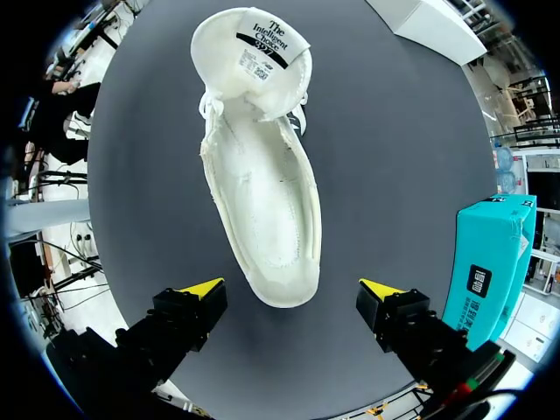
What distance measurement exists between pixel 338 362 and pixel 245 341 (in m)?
0.179

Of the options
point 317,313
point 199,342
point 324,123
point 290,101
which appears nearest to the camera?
point 199,342

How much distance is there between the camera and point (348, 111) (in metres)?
0.213

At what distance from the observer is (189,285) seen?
0.217 m

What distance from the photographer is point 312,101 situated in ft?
0.684

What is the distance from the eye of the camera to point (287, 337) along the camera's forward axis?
0.238 m

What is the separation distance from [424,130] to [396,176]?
0.377 feet

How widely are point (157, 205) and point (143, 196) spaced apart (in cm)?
3.2

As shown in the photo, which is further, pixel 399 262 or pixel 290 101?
pixel 399 262

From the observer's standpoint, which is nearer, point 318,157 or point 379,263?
point 318,157

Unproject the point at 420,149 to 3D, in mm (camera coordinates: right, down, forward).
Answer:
(205, -106, 228)

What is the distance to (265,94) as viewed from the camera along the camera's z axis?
4.19 inches

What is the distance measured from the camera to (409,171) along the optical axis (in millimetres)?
230

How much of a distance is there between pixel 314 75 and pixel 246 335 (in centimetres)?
39.7

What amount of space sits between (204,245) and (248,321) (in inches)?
4.98

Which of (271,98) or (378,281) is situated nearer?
(271,98)

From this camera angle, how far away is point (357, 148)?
0.720 ft

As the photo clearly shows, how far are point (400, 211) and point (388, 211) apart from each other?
0.023 m

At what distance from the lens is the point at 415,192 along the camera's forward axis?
0.234m

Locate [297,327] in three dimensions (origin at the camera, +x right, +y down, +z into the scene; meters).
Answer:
(0.008, 0.168, 0.238)

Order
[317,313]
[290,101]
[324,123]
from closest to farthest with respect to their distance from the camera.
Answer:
[290,101], [324,123], [317,313]

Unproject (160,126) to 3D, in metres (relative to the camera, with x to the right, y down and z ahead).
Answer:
(-0.190, -0.129, 0.191)

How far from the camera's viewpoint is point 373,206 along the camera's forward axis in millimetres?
229
